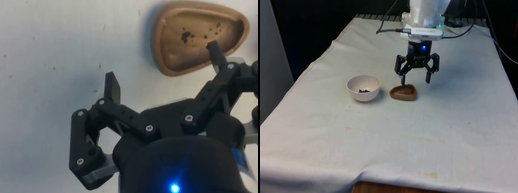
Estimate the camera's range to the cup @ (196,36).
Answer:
280 millimetres
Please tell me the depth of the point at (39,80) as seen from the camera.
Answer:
303 millimetres
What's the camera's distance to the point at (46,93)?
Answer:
313 millimetres
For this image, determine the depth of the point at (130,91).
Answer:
321 millimetres
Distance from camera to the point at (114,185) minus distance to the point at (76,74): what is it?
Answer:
111 millimetres
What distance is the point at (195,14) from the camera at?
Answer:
264 millimetres
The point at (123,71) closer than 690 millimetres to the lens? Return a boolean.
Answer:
True
